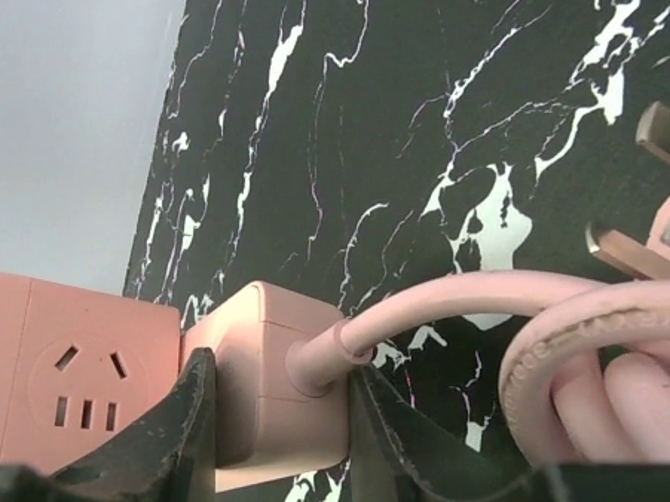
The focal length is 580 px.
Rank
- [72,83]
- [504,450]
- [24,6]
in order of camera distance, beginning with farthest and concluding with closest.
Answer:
1. [72,83]
2. [24,6]
3. [504,450]

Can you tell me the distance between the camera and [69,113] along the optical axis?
365 mm

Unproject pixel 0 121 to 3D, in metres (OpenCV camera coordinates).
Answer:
(-0.206, -0.080, 0.350)

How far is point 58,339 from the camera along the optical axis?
0.487 feet

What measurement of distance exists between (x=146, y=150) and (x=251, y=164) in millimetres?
177

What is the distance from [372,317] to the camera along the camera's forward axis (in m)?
0.116

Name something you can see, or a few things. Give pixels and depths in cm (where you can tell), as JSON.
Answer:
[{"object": "pink cube socket", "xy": [48, 369], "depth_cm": 14.5}, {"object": "pink cable block", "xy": [263, 412]}]

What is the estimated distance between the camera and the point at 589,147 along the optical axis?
12.6 cm

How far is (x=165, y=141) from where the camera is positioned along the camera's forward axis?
12.82 inches

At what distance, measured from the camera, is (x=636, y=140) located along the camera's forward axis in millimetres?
117

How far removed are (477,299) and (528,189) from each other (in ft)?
0.153

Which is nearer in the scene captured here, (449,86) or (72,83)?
(449,86)

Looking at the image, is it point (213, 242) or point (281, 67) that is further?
point (213, 242)

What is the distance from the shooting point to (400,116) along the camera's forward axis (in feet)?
0.566

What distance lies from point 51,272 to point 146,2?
0.207 metres

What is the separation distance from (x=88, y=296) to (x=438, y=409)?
0.101m

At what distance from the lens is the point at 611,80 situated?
0.403 ft

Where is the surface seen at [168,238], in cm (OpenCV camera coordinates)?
(-9.2, -0.7, 31.9)
